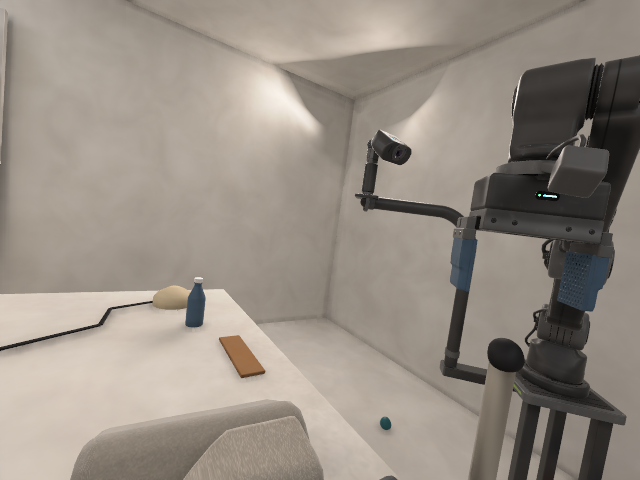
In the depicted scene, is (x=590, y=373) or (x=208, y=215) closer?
(x=590, y=373)

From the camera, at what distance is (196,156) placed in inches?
103.20

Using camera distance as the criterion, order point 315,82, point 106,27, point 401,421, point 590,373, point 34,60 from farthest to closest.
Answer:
point 315,82 → point 106,27 → point 34,60 → point 401,421 → point 590,373

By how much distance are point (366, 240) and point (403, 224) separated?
521 mm

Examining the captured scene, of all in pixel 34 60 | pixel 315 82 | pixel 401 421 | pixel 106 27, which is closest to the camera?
pixel 401 421

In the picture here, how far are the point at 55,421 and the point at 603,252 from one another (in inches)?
38.62

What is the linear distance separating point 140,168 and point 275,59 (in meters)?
1.61

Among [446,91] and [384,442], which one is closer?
[384,442]

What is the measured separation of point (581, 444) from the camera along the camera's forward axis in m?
1.57

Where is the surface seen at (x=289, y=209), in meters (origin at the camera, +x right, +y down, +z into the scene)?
(-0.338, -0.338, 3.191)

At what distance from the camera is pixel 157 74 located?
2384 millimetres

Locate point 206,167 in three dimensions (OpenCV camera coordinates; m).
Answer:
(-1.056, -0.674, 2.679)

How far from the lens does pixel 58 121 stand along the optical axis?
2102mm

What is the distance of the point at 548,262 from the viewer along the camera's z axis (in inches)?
18.87

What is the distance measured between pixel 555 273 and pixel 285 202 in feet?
9.28

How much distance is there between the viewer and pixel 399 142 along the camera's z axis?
0.67 m

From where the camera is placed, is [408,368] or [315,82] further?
[315,82]

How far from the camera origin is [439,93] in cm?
247.9

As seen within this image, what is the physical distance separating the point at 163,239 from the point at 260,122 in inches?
57.39

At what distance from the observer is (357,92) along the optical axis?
10.680 feet

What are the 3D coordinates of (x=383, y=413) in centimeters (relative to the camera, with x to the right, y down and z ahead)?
(42.4, 115.9, 192.3)

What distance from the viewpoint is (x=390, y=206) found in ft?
2.42

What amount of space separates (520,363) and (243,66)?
315.9 cm
